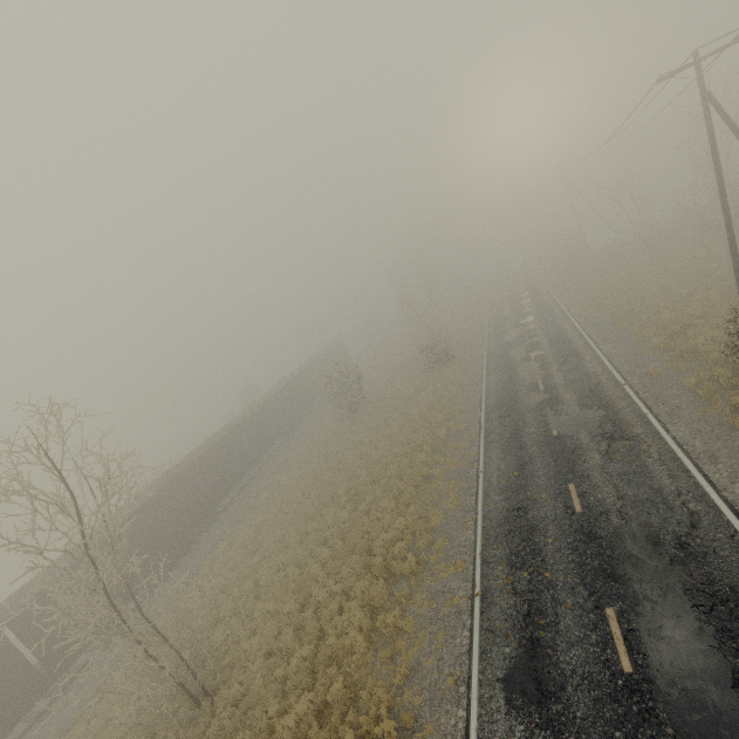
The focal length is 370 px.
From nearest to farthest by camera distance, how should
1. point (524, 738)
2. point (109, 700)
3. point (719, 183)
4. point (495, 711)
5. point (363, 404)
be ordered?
point (524, 738)
point (495, 711)
point (109, 700)
point (719, 183)
point (363, 404)

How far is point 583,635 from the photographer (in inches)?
369

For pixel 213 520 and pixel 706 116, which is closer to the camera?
pixel 706 116

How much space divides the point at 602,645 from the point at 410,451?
1444cm

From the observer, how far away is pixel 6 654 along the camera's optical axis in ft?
52.5

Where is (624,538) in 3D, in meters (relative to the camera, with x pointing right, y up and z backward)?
(7.58, -5.03, -11.16)

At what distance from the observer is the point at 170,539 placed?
23.8 m

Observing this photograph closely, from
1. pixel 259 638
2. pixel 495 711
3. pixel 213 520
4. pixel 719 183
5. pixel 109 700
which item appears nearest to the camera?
pixel 495 711

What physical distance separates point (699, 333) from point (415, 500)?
16970 millimetres

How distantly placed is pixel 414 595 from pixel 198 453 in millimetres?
20952

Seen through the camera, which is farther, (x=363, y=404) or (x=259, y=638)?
(x=363, y=404)

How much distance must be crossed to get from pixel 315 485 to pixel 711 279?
2925cm

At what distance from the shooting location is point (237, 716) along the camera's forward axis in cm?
1243

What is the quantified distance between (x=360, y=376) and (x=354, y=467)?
37.9 ft

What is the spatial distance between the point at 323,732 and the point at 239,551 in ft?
45.9

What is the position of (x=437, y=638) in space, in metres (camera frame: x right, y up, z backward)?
(2.08, -8.31, -11.50)

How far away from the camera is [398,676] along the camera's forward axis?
35.5 feet

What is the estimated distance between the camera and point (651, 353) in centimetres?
2009

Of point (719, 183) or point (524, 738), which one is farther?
point (719, 183)

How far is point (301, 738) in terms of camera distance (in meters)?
10.8

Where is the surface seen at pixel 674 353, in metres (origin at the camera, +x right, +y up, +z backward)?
(15.06, 0.78, -18.66)
